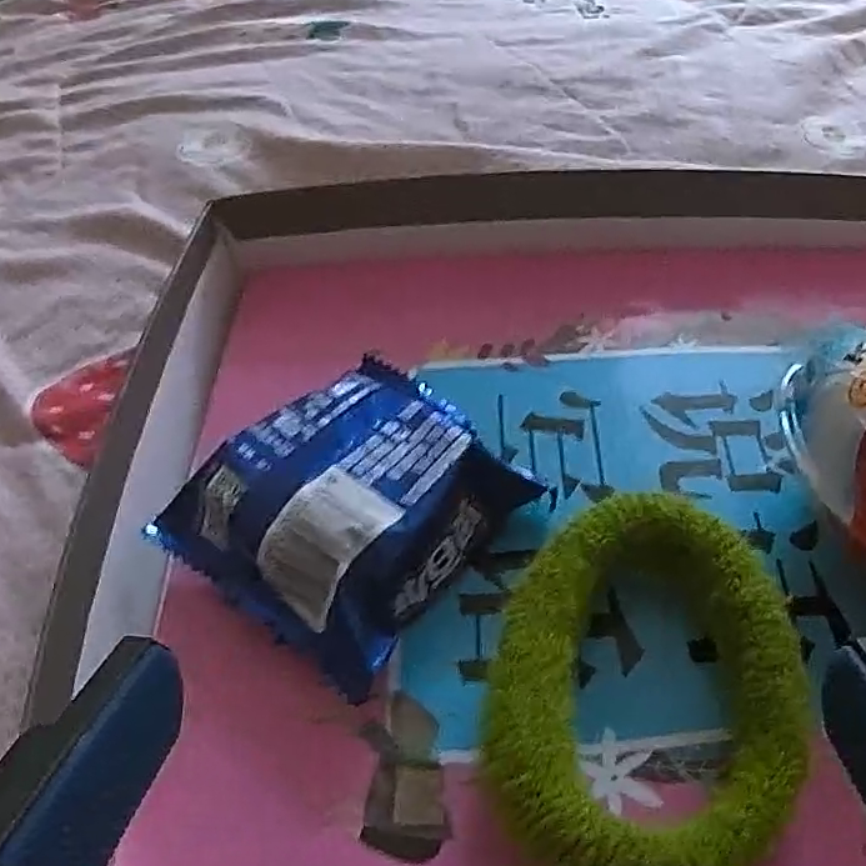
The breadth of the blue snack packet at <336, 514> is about 6 cm.
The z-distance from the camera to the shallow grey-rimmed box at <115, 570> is 16 cm.
